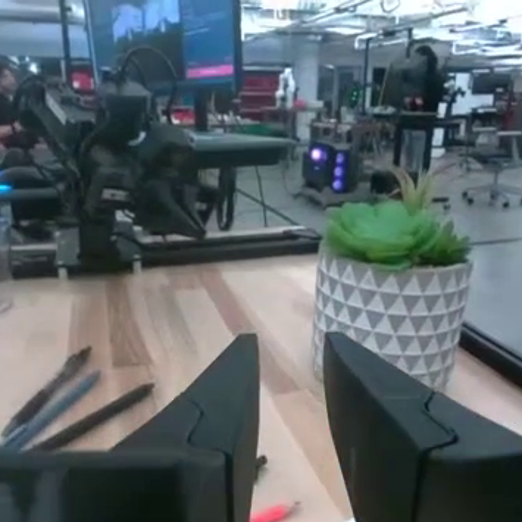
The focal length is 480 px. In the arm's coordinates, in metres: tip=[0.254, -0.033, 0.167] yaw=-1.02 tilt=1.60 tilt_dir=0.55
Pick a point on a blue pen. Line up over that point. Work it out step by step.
Blue pen: pixel (27, 433)
Going straight down, the gripper lands: below the image
Offset right in the image ≈ -0.168 m
Offset up in the image ≈ 0.206 m
Image right, in the arm's axes = (cos(yaw), sin(yaw)) = (cos(-1.02), sin(-1.02)) = (0.523, -0.852)
Image up, in the arm's axes = (-sin(yaw), cos(yaw)) = (0.852, 0.523)
Move = offset right · image right + offset up · image up = -0.168 · (0.523, -0.852) + 0.206 · (0.852, 0.523) = (0.088, 0.251) m
New position = tip + move = (0.254, -0.033) + (0.088, 0.251) = (0.342, 0.218) m
Distance to move = √(0.088² + 0.251²) = 0.266 m
Lined up before the move (within 0.02 m)? 0.266 ≥ 0.02, so no
